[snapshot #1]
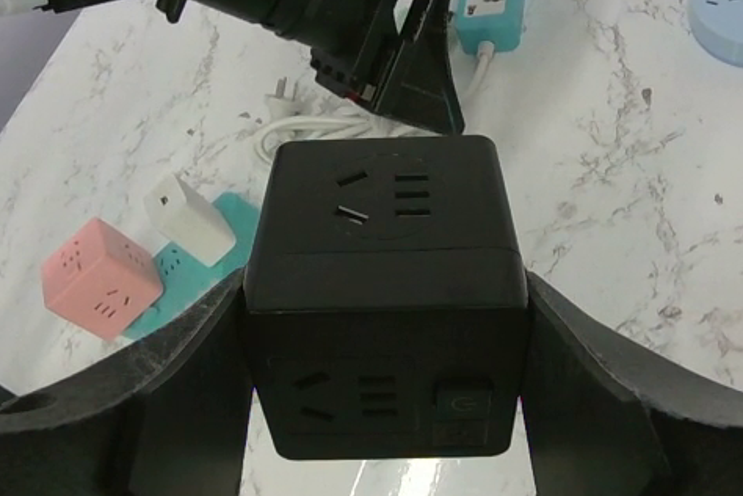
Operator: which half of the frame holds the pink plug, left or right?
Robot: Left
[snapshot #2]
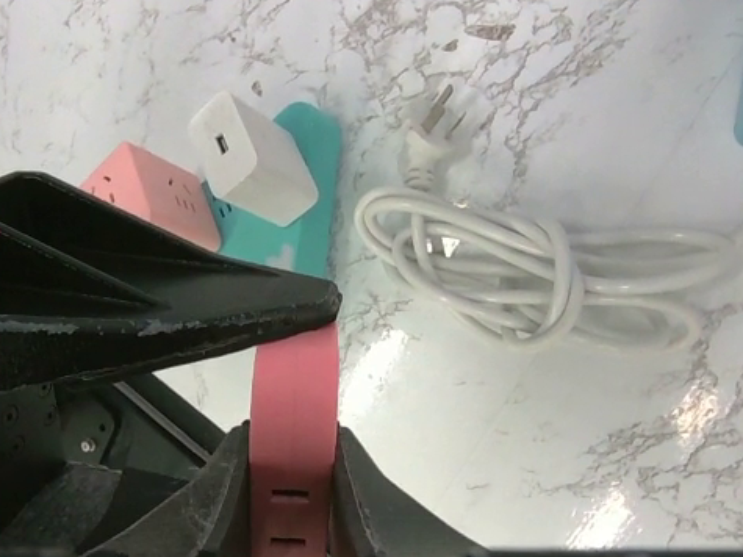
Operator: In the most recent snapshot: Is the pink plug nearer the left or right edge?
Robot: Left
